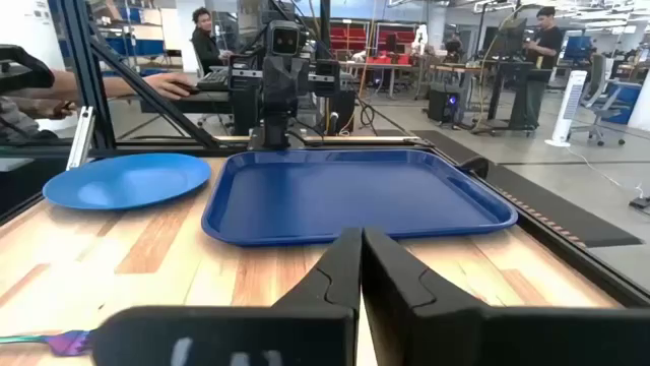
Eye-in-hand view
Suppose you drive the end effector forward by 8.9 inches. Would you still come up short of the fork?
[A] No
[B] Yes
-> [A] No
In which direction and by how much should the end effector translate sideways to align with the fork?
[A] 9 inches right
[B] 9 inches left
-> [B] 9 inches left
